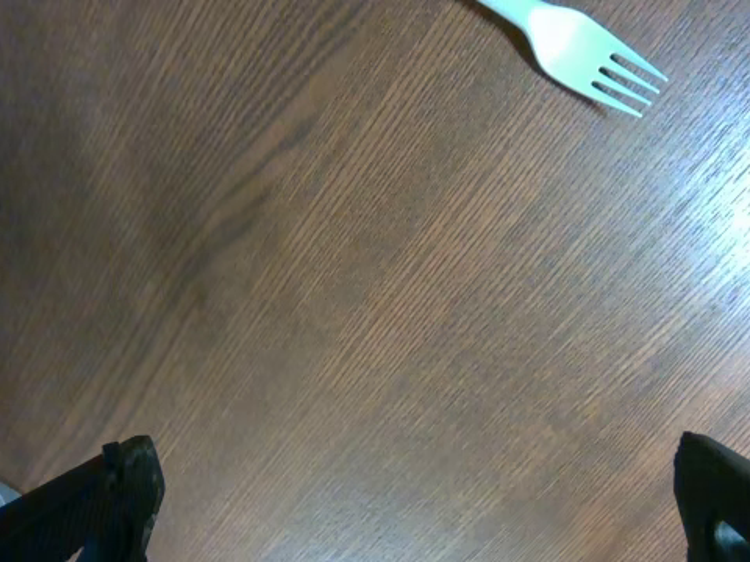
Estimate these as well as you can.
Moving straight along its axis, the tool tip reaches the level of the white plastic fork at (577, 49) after 154 mm.
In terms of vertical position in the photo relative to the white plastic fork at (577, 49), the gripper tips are further down.
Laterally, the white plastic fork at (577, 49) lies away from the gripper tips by 69 mm to the right.
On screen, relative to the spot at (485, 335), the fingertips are lower.
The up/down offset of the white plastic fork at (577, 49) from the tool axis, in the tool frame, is 71 mm up.
